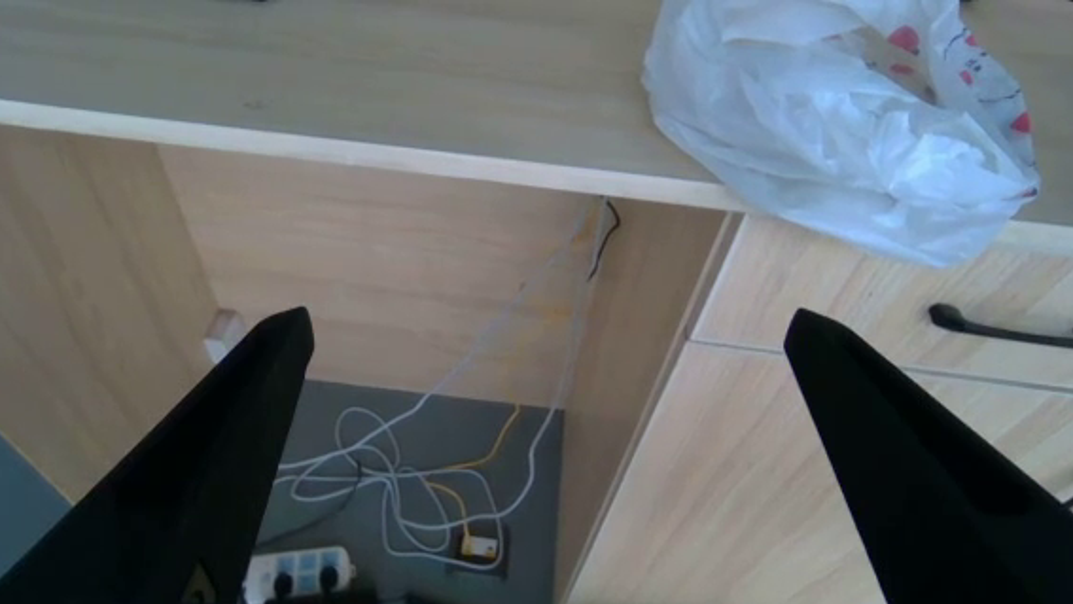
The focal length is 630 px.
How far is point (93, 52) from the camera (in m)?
0.461
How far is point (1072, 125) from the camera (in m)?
0.476
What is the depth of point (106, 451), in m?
0.972
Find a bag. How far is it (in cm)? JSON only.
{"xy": [839, 103], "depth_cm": 32.7}
